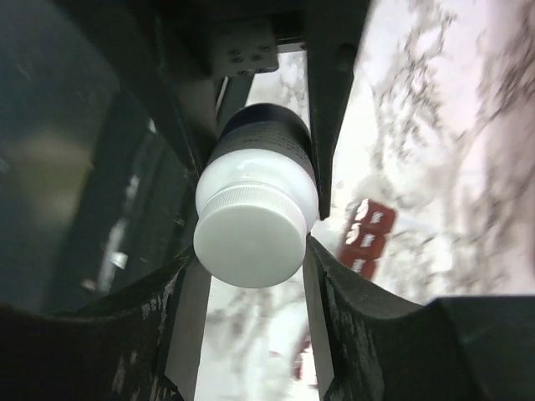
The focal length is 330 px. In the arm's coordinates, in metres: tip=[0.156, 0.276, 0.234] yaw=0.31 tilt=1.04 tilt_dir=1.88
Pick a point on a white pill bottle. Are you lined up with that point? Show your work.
White pill bottle: pixel (257, 194)
Where the gripper would land if lowered vertically: (256, 245)
Error right in the picture ~ 0.002 m
Error up in the picture ~ 0.015 m
Picture right, in the arm's axes = (cos(yaw), sin(yaw)) = (cos(0.31), sin(0.31)) = (0.952, 0.305)
Picture up, in the arm's axes = (-sin(yaw), cos(yaw)) = (-0.305, 0.952)
Move = error right * picture right + error up * picture up = 0.002 * (0.952, 0.305) + 0.015 * (-0.305, 0.952) = (-0.003, 0.015) m
Target = tip + move = (0.156, 0.276) + (-0.003, 0.015) = (0.153, 0.291) m
Distance to move = sqrt((-0.003)**2 + 0.015**2) = 0.015 m
Lined up (within 0.02 m)? 0.015 < 0.02, so yes
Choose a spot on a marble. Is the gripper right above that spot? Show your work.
Marble: pixel (437, 141)
Where the gripper would land if lowered vertically: (256, 245)
Error right in the picture ~ 0.203 m
Error up in the picture ~ 0.124 m
Picture right, in the arm's axes = (cos(yaw), sin(yaw)) = (cos(0.31), sin(0.31)) = (0.952, 0.305)
Picture up, in the arm's axes = (-sin(yaw), cos(yaw)) = (-0.305, 0.952)
Move = error right * picture right + error up * picture up = 0.203 * (0.952, 0.305) + 0.124 * (-0.305, 0.952) = (0.155, 0.180) m
Target = tip + move = (0.156, 0.276) + (0.155, 0.180) = (0.311, 0.456) m
Distance to move = sqrt(0.155**2 + 0.180**2) = 0.238 m
Lined up (within 0.02 m)? 0.238 >= 0.02, so no
